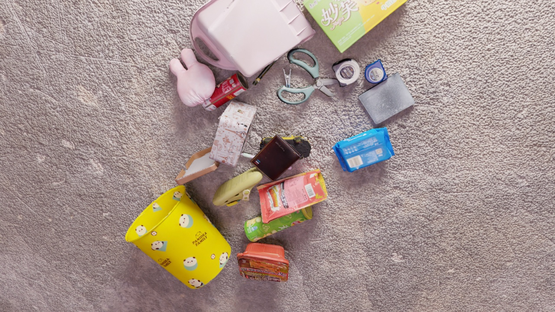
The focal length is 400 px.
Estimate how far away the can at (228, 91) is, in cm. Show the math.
Opposite edges: (202, 106), (245, 79)
True span across the line of sight ≈ 13.9 cm
Span in the image = √((245 − 202)² + (106 − 79)²) = 51 px
Distance from the camera = focal length × true span ÷ span in the image = 400 × 13.9 ÷ 51 = 109.0 cm
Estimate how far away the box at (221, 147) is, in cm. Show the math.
Opposite edges: (241, 102), (181, 184)
True span across the line of sight ≈ 28.3 cm
Span in the image = √((241 − 181)² + (184 − 102)²) = 102 px
Distance from the camera = focal length × true span ÷ span in the image = 400 × 28.3 ÷ 102 = 111.0 cm
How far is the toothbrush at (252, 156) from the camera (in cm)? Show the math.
Opposite edges: (240, 153), (291, 168)
True span across the line of sight ≈ 15.9 cm
Span in the image = √((291 − 240)² + (168 − 153)²) = 53 px
Distance from the camera = focal length × true span ÷ span in the image = 400 × 15.9 ÷ 53 = 120.0 cm
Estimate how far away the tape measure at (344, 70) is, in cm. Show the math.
Opposite edges: (335, 76), (359, 66)
True span across the line of sight ≈ 6.8 cm
Span in the image = √((359 − 335)² + (76 − 66)²) = 26 px
Distance from the camera = focal length × true span ÷ span in the image = 400 × 6.8 ÷ 26 = 104.6 cm
